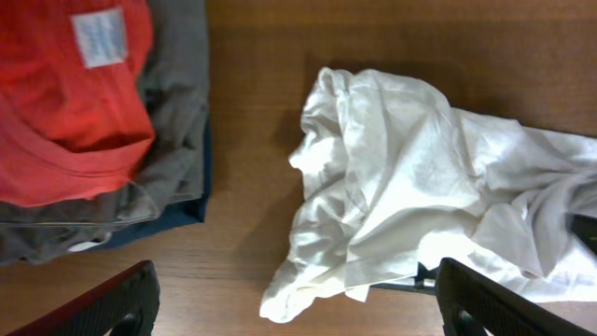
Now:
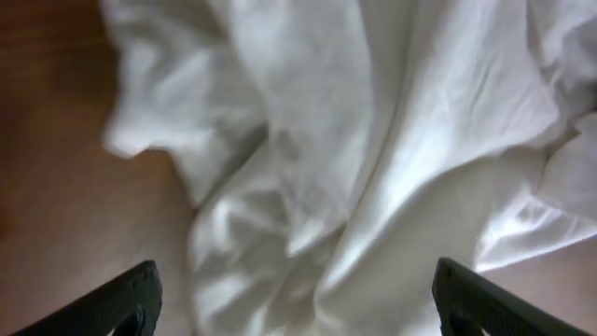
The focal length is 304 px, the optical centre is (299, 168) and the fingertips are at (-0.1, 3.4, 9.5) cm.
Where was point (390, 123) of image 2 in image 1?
[389, 174]
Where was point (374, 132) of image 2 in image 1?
[383, 176]
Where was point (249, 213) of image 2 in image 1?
[328, 207]
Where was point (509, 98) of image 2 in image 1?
[447, 181]
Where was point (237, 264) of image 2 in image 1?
[316, 228]
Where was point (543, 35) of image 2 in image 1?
[472, 161]
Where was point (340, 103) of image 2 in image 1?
[374, 163]
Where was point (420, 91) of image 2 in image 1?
[400, 163]
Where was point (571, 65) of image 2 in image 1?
[490, 179]
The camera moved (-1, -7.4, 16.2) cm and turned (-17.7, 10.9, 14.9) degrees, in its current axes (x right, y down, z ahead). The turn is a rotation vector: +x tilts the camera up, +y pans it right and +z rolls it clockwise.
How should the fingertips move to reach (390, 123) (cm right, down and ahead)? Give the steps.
Match in image 1: (389, 174)
Lens distortion: small
Corrected for the turn = (389, 174) rotated by (17.7, -10.9, -14.9) degrees = (318, 63)
Disparity in x = 318 - 390 = -72 px
Pixels from centre = 318 - 299 = 19 px
Depth = (focal length * move right - pixels from centre * move ahead) / disparity = (304 * (-1) - 19 * 16.2) / (-72) = (-304 - 307.8) / (-72) = -611.8 / (-72) = 8.5 cm
Right of the camera = (x - centre x) * depth / focal length = (390 - 299) * 8.5 / 304 = 2.5 cm
Down from the camera = (y - centre y) * depth / focal length = (123 - 168) * 8.5 / 304 = -1.3 cm
Offset = (right, down, depth) - fingertips = (2.5, -1.3, 8.5) - (-0.1, 3.4, 9.5) = (2.6, -4.7, -1.0) cm
Between the fingers? no
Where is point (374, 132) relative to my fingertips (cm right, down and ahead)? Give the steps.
Match in image 1: (383, 176)
Lens distortion: small
Corrected for the turn = (383, 176) rotated by (17.7, -10.9, -14.9) degrees = (313, 67)
Disparity in y = 67 - 132 = -65 px
Pixels from centre = 67 - 168 = -101 px
Depth = (focal length * move down - pixels from centre * move ahead) / disparity = (304 * (-7.4) - (-101) * 16.2) / (-65) = (-2249.6 - (-1636.2)) / (-65) = -613.4 / (-65) = 9.4 cm
Right of the camera = (x - centre x) * depth / focal length = (374 - 299) * 9.4 / 304 = 2.3 cm
Down from the camera = (y - centre y) * depth / focal length = (132 - 168) * 9.4 / 304 = -1.1 cm
Offset = (right, down, depth) - fingertips = (2.3, -1.1, 9.4) - (-0.1, 3.4, 9.5) = (2.4, -4.5, -0.1) cm
Between the fingers? no
